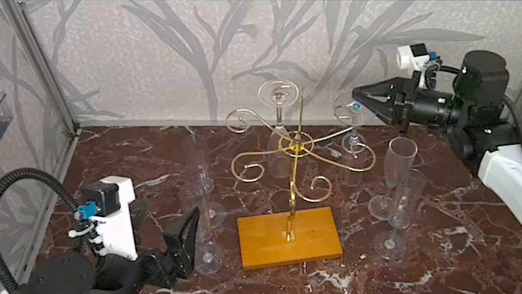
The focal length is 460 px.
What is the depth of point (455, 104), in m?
0.708
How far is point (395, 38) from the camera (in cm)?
109.6
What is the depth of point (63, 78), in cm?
115.8
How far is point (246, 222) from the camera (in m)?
1.027
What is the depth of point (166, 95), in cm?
121.7
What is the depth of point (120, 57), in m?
1.118
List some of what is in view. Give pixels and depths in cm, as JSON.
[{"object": "back centre clear wine glass", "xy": [278, 94], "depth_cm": 81.2}]
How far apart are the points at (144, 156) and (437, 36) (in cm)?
77.0
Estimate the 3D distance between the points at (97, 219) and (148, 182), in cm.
64.0
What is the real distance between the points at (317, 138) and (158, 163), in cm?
52.7
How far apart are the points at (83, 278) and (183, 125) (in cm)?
85.4
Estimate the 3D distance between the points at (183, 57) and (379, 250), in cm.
64.5
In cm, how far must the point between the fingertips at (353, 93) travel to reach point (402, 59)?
9.7
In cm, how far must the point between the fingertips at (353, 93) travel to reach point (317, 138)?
9.8
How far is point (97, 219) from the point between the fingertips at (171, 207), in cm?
13.5
